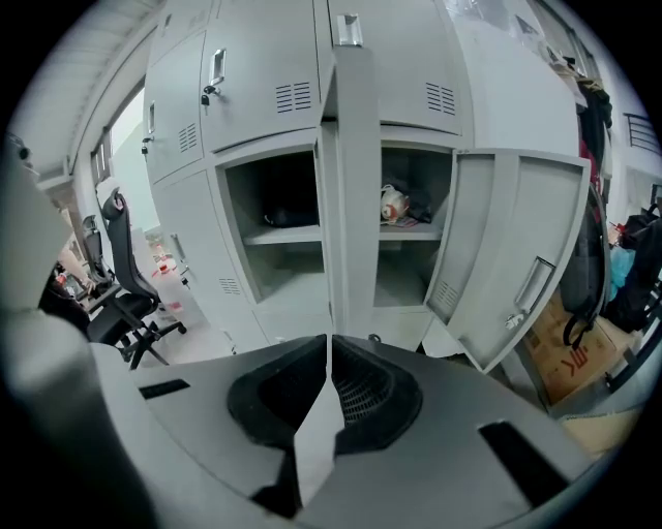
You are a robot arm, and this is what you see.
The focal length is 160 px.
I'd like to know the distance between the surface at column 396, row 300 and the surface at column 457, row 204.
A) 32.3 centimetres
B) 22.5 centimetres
A
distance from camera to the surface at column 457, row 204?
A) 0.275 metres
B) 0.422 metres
A
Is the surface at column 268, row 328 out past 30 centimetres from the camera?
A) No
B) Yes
B
